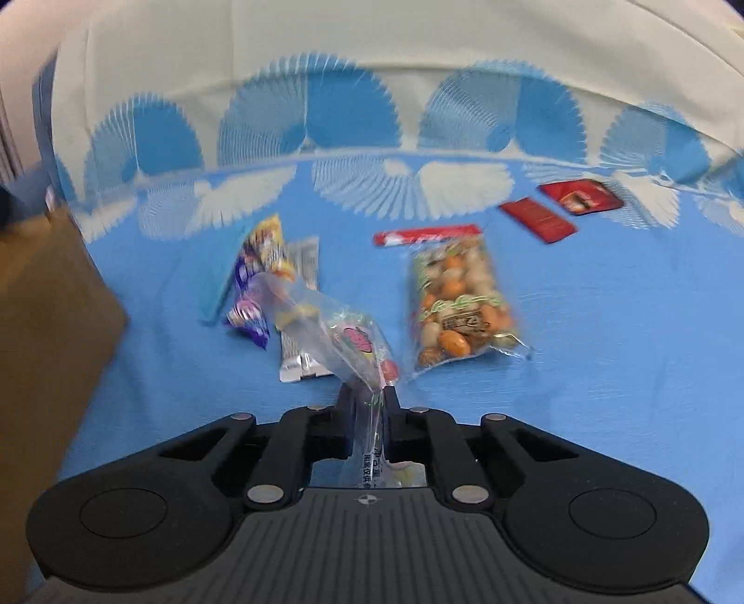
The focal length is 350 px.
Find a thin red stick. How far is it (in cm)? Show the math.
Position in the image: (428, 233)
Edge pixels: (372, 240), (482, 230)
Size in the image = √((482 − 372)² + (240 − 230)²) = 110 px
Physical size ≈ 10.7 cm
Depth = focal length × physical size ÷ size in the image = 350 × 10.7 ÷ 110 = 34.0 cm
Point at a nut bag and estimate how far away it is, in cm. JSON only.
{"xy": [458, 302], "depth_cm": 21.9}
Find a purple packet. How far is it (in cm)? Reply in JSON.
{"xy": [247, 302], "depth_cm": 25.3}
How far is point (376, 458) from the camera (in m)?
0.113
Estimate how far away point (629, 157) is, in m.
0.409
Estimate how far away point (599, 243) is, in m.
0.297
